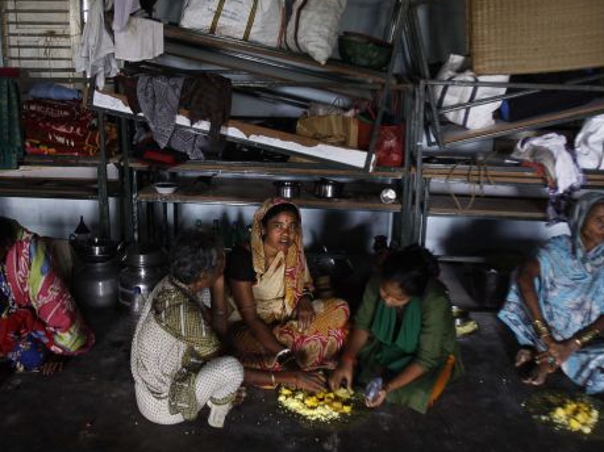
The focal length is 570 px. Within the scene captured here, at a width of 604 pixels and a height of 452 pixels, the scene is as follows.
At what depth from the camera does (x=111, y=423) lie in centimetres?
291

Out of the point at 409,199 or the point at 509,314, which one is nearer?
the point at 509,314

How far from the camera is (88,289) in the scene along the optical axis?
4.21 metres

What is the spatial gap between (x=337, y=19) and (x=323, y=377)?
2.48 meters

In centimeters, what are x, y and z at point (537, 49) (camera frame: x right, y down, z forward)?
(159, -120, 394)

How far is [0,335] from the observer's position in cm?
325

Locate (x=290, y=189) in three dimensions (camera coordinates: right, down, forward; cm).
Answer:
(-10, -29, 458)

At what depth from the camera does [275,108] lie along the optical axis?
5304 mm

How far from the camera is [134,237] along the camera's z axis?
4734 millimetres

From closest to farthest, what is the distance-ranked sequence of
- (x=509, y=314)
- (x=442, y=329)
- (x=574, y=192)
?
(x=442, y=329), (x=509, y=314), (x=574, y=192)

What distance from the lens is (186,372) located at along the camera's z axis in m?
2.75

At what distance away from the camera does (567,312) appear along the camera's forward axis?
358 cm

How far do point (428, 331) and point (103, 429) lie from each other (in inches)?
68.5

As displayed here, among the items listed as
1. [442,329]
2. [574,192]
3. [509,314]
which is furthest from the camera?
[574,192]

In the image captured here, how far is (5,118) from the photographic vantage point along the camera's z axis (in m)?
4.34

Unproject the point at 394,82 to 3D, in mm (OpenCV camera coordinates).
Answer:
(695, -1096, 4340)

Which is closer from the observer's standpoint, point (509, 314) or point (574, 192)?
point (509, 314)

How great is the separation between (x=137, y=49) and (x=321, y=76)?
175cm

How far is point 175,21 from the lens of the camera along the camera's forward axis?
5055 millimetres

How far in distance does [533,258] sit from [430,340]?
1018 mm

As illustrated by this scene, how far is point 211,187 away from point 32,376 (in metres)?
2.27

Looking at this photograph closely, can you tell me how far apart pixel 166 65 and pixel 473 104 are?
2.71 meters

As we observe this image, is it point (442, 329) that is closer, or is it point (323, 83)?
point (442, 329)
